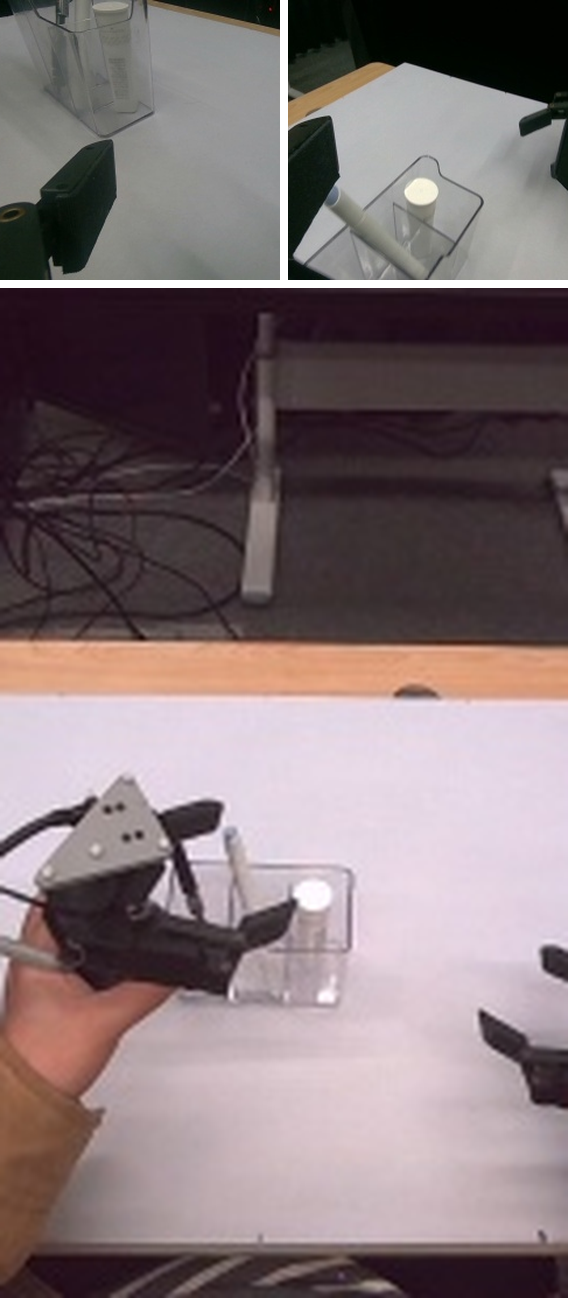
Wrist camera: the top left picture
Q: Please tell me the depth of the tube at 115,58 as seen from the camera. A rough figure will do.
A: 184 mm
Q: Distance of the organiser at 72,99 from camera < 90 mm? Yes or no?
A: No
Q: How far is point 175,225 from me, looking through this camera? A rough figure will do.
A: 149 mm
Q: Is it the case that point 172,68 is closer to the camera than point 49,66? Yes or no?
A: No
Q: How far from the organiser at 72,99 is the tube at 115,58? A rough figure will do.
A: 59 mm
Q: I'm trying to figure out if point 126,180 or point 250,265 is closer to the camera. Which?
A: Point 250,265
